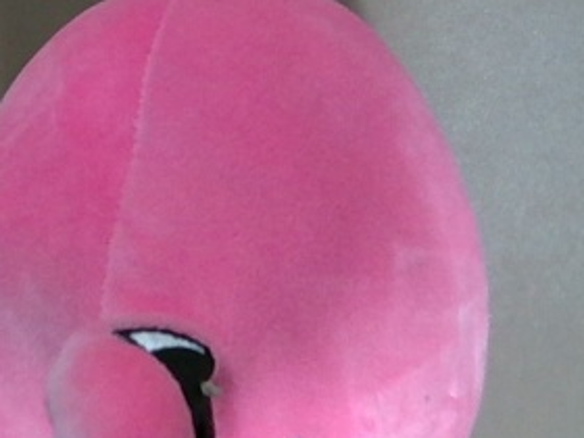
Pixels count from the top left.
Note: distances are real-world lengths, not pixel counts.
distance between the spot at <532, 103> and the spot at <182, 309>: 8 inches.
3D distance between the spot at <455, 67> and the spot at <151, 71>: 6 inches.
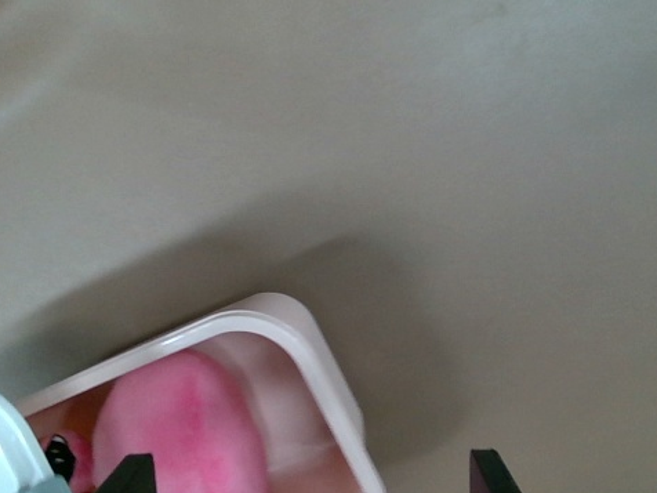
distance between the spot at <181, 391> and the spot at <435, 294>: 10 inches.
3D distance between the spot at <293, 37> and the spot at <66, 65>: 8 inches.
